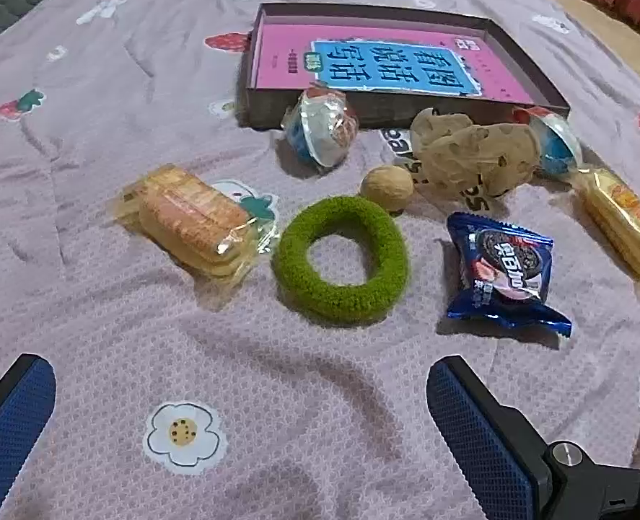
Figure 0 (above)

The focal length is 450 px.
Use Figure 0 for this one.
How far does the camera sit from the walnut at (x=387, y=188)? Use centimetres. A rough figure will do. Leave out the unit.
28
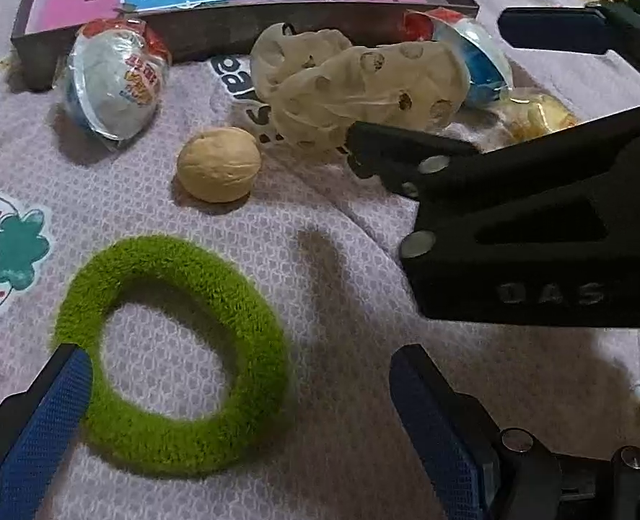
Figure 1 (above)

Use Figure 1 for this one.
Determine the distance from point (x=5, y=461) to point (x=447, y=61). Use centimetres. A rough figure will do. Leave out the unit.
19
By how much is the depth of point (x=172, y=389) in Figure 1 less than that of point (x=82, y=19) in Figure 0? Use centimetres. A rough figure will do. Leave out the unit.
37
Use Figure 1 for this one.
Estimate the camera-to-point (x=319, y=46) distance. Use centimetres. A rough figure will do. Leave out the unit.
17
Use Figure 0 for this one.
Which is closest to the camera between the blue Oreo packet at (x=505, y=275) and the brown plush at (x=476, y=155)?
blue Oreo packet
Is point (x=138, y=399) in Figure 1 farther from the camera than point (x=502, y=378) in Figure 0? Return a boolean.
false
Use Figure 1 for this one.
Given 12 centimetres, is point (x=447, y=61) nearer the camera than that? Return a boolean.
false
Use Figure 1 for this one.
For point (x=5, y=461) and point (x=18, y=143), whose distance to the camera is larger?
point (x=18, y=143)
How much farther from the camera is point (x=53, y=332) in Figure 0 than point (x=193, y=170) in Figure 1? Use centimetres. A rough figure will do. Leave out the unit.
4
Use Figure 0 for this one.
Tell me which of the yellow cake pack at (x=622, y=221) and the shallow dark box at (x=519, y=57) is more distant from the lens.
shallow dark box
